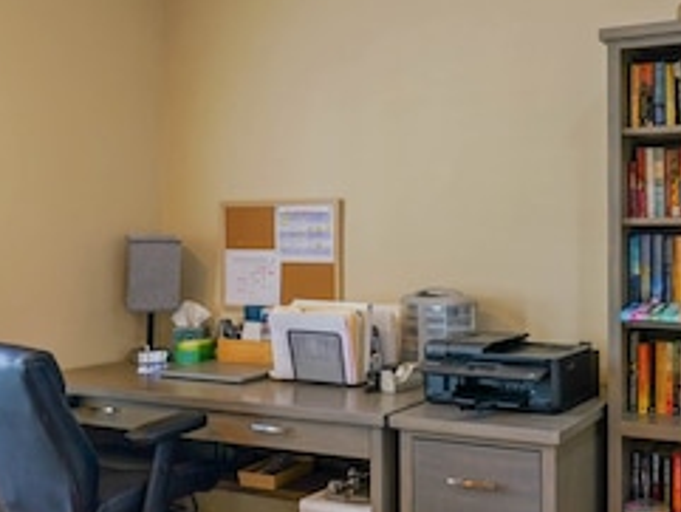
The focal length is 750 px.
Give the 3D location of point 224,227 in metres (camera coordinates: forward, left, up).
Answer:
(3.36, 0.43, 0.12)

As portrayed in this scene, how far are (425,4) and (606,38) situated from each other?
915 mm

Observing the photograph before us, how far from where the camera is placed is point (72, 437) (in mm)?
2286

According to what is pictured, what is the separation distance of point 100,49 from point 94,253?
0.80 metres

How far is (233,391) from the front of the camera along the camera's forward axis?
262 centimetres

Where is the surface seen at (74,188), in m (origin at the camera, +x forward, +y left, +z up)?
(3.24, 0.94, 0.26)

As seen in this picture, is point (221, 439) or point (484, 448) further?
point (221, 439)

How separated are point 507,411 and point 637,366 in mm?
397

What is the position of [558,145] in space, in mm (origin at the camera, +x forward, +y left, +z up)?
(2418, -732, 373)

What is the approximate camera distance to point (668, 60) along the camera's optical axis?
1.99 metres

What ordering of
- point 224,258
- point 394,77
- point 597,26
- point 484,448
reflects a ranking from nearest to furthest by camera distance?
point 484,448 < point 597,26 < point 394,77 < point 224,258

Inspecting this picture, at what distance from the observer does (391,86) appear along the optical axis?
2841mm

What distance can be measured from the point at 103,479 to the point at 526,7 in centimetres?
200

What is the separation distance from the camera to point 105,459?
272cm

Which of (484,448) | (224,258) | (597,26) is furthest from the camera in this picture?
(224,258)

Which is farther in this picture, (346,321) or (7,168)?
(7,168)

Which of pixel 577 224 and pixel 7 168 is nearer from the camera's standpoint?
pixel 577 224

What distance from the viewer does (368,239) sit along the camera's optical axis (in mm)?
2918

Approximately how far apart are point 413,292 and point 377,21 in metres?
1.03

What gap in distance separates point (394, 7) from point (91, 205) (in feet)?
4.64

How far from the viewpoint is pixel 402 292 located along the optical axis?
2.83 meters

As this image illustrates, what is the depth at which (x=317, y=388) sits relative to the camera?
2605 millimetres

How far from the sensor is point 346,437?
224 centimetres
